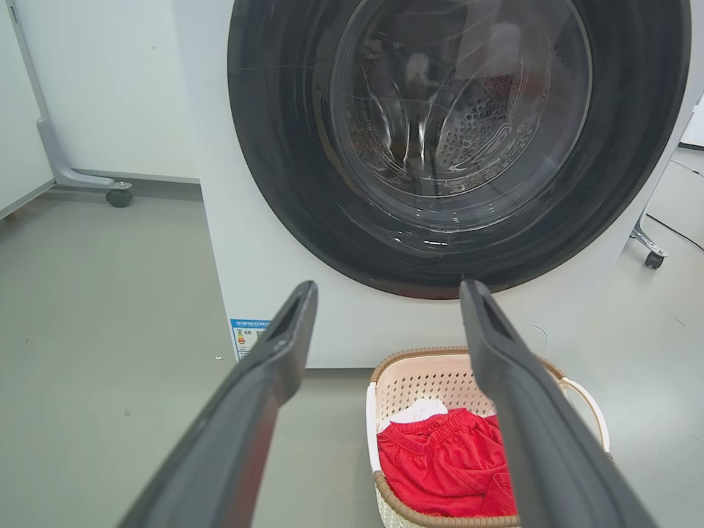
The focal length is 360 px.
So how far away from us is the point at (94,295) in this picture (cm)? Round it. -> 82
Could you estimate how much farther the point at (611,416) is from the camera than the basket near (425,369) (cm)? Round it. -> 11
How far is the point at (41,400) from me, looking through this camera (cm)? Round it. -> 60
